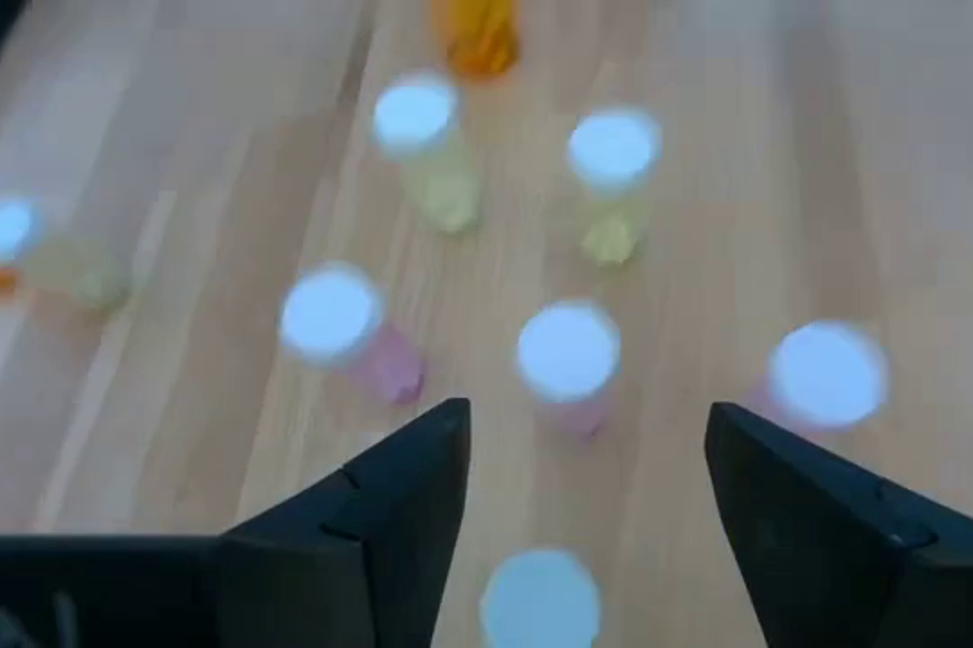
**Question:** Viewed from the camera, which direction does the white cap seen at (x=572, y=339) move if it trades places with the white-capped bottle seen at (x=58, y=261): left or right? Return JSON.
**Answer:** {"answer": "left"}

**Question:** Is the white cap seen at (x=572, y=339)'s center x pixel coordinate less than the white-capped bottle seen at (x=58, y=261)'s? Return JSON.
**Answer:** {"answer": "no"}

